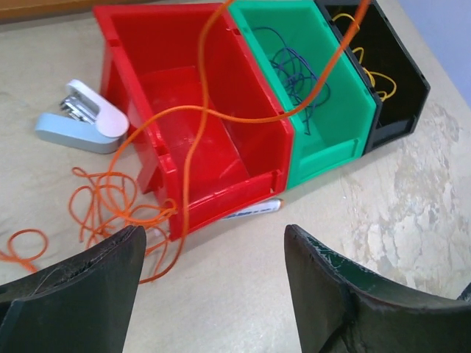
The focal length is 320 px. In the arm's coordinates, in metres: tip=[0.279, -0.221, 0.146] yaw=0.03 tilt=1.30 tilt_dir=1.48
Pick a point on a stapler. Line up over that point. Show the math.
Stapler: pixel (91, 130)
Going straight down, the gripper lands at: (157, 274)
Gap right in the picture ≈ -0.069 m
Gap up in the picture ≈ 0.105 m
Picture right, in the arm's axes = (cos(yaw), sin(yaw)) = (cos(0.03), sin(0.03)) = (1.000, 0.030)
Picture up, in the arm's axes = (-sin(yaw), cos(yaw)) = (-0.030, 1.000)
Move = gap right × picture right + gap up × picture up = -0.069 × (1.000, 0.030) + 0.105 × (-0.030, 1.000) = (-0.072, 0.103) m
Goal = tip + move = (0.279, -0.221) + (-0.072, 0.103) = (0.207, -0.118) m
Length of the move = √((-0.072)² + 0.103²) = 0.126 m
Already lined up (within 0.02 m)? 0.126 ≥ 0.02, so no
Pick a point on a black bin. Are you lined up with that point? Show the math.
Black bin: pixel (386, 59)
Going straight down, the gripper lands at: (157, 274)
Gap right in the picture ≈ 0.263 m
Gap up in the picture ≈ 0.282 m
Picture right, in the arm's axes = (cos(yaw), sin(yaw)) = (cos(0.03), sin(0.03)) = (1.000, 0.030)
Picture up, in the arm's axes = (-sin(yaw), cos(yaw)) = (-0.030, 1.000)
Move = gap right × picture right + gap up × picture up = 0.263 × (1.000, 0.030) + 0.282 × (-0.030, 1.000) = (0.255, 0.290) m
Goal = tip + move = (0.279, -0.221) + (0.255, 0.290) = (0.534, 0.069) m
Length of the move = √(0.255² + 0.290²) = 0.386 m
Lined up (within 0.02 m)? 0.386 ≥ 0.02, so no
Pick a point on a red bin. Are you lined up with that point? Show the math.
Red bin: pixel (150, 75)
Going straight down, the gripper lands at: (157, 274)
Gap right in the picture ≈ -0.028 m
Gap up in the picture ≈ 0.194 m
Picture right, in the arm's axes = (cos(yaw), sin(yaw)) = (cos(0.03), sin(0.03)) = (1.000, 0.030)
Picture up, in the arm's axes = (-sin(yaw), cos(yaw)) = (-0.030, 1.000)
Move = gap right × picture right + gap up × picture up = -0.028 × (1.000, 0.030) + 0.194 × (-0.030, 1.000) = (-0.034, 0.193) m
Goal = tip + move = (0.279, -0.221) + (-0.034, 0.193) = (0.245, -0.028) m
Length of the move = √((-0.034)² + 0.193²) = 0.196 m
Lined up (within 0.02 m)? 0.196 ≥ 0.02, so no
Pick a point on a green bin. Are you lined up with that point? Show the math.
Green bin: pixel (306, 31)
Going straight down, the gripper lands at: (157, 274)
Gap right in the picture ≈ 0.129 m
Gap up in the picture ≈ 0.264 m
Picture right, in the arm's axes = (cos(yaw), sin(yaw)) = (cos(0.03), sin(0.03)) = (1.000, 0.030)
Picture up, in the arm's axes = (-sin(yaw), cos(yaw)) = (-0.030, 1.000)
Move = gap right × picture right + gap up × picture up = 0.129 × (1.000, 0.030) + 0.264 × (-0.030, 1.000) = (0.121, 0.268) m
Goal = tip + move = (0.279, -0.221) + (0.121, 0.268) = (0.400, 0.047) m
Length of the move = √(0.121² + 0.268²) = 0.294 m
Lined up (within 0.02 m)? 0.294 ≥ 0.02, so no
